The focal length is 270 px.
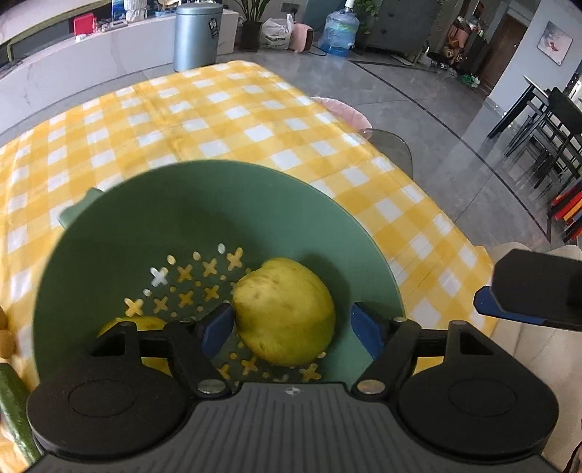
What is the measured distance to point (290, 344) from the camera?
0.471 feet

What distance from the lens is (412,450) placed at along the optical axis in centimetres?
3.7

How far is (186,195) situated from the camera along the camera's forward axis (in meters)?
0.170

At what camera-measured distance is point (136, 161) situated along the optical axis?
0.829ft

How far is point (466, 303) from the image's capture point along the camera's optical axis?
0.249 metres

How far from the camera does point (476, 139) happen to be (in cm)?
171.1

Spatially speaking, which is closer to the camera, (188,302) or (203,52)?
(188,302)

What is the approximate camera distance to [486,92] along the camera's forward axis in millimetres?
3139

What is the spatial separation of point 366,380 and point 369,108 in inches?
63.34

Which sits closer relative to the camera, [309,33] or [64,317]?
[64,317]

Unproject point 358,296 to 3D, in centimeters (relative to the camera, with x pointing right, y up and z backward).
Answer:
(4.1, -3.4, -16.7)

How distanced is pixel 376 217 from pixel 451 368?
0.234m

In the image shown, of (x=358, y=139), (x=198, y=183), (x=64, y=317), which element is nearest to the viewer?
(x=64, y=317)

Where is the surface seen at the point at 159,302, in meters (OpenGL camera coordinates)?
(-0.099, -0.044, -0.181)

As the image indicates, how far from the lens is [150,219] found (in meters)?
0.162

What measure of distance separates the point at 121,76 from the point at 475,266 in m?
1.732

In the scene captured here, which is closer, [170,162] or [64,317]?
[64,317]

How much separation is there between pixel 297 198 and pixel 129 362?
5.45 inches

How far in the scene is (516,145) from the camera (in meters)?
2.005

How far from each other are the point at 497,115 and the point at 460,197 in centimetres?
290.1

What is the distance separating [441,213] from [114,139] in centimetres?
43.1

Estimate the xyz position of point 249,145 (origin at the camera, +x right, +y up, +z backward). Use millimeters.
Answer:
(-51, 114, -301)

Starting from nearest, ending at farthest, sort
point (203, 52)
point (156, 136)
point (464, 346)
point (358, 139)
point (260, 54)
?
point (464, 346), point (156, 136), point (358, 139), point (203, 52), point (260, 54)
